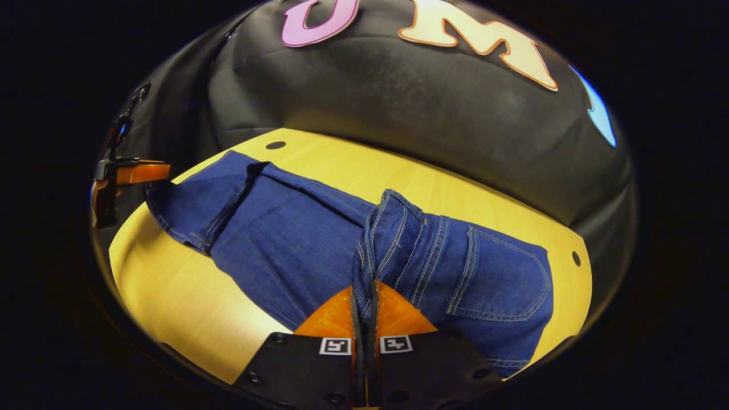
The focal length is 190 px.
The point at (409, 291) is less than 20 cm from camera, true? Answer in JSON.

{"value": true}

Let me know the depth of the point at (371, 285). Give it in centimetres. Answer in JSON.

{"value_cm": 13.0}

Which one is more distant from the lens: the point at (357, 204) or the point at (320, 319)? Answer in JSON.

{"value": "point at (357, 204)"}

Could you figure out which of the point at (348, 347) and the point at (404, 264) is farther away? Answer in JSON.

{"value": "point at (404, 264)"}

